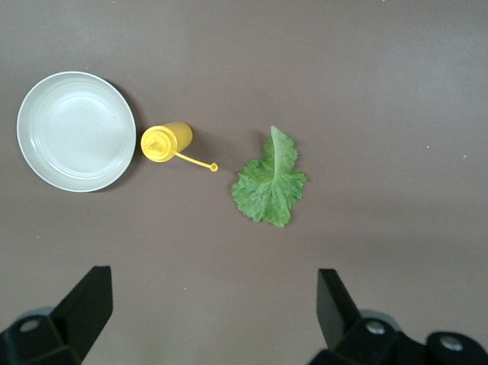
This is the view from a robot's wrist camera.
Query: Would a person facing the camera see the green lettuce leaf to the left of the yellow squeeze bottle at (162,142)?
Result: yes
Query: Shifting the green lettuce leaf which way, left or right in the camera view, would widen the horizontal gap between it and the yellow squeeze bottle at (162,142)?
Result: right
